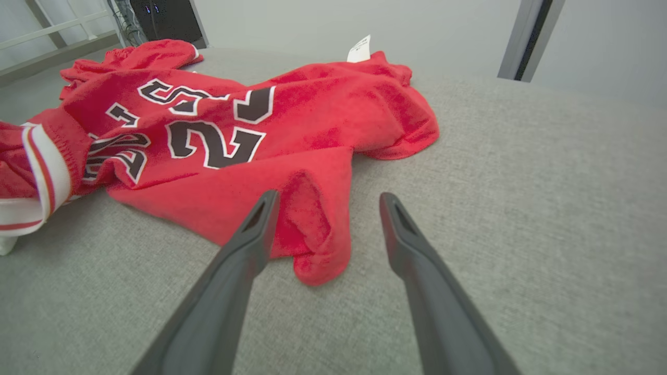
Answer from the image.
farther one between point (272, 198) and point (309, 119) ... point (309, 119)
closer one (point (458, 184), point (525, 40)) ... point (458, 184)
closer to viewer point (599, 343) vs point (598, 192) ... point (599, 343)
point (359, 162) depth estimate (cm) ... 18
